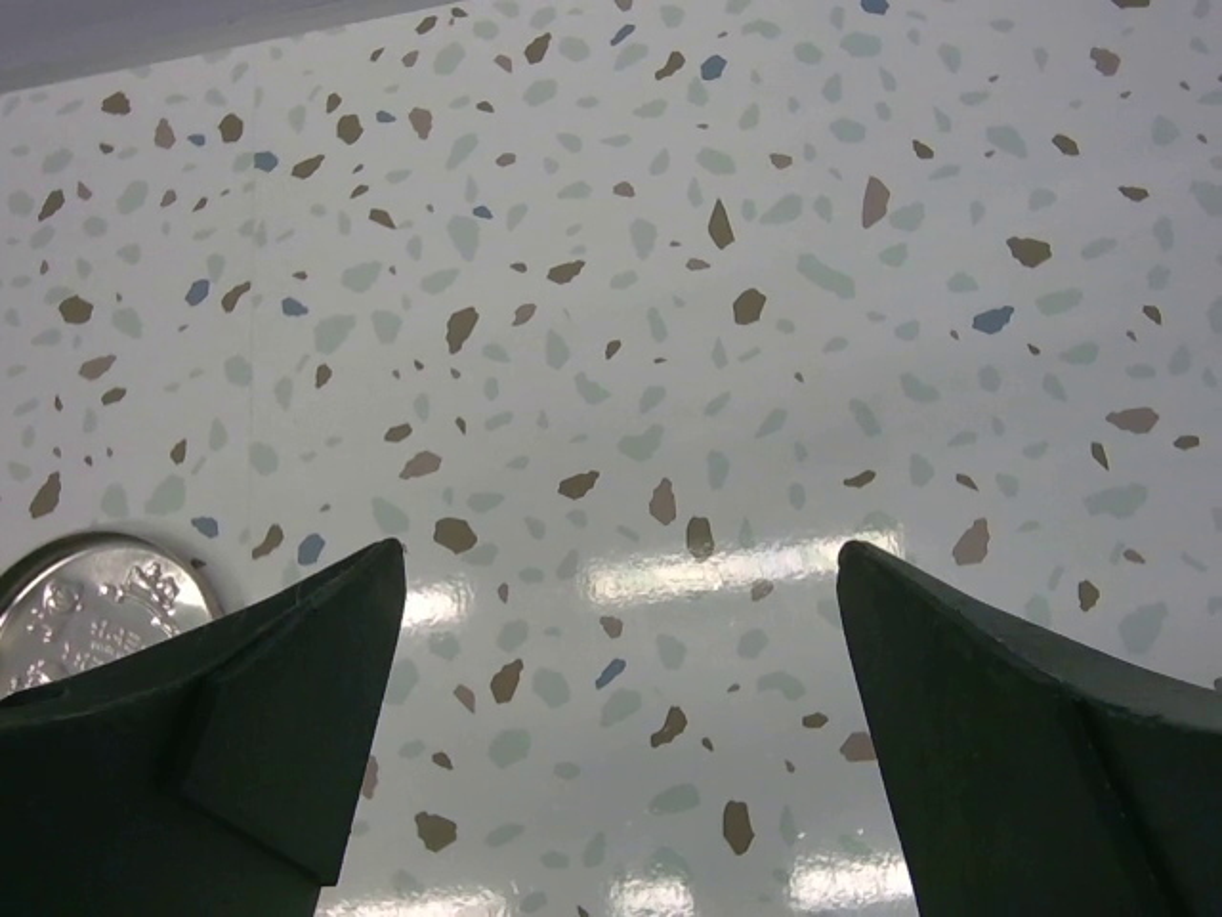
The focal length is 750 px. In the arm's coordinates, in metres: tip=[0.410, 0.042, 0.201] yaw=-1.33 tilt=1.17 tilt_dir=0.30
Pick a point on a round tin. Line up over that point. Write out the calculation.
Round tin: pixel (96, 597)
Where the gripper would land: (682, 630)
Offset right in the image ~ -0.282 m
Offset up in the image ~ 0.016 m
Image right, in the arm's axes = (cos(yaw), sin(yaw)) = (cos(-1.33), sin(-1.33)) = (0.238, -0.971)
Image up, in the arm's axes = (-sin(yaw), cos(yaw)) = (0.971, 0.238)
Move = offset right * image right + offset up * image up = -0.282 * (0.238, -0.971) + 0.016 * (0.971, 0.238) = (-0.052, 0.278) m
Goal = tip + move = (0.410, 0.042) + (-0.052, 0.278) = (0.358, 0.320) m
Distance to move = sqrt((-0.052)**2 + 0.278**2) = 0.283 m
Lined up to begin with (within 0.02 m)? 0.283 >= 0.02, so no
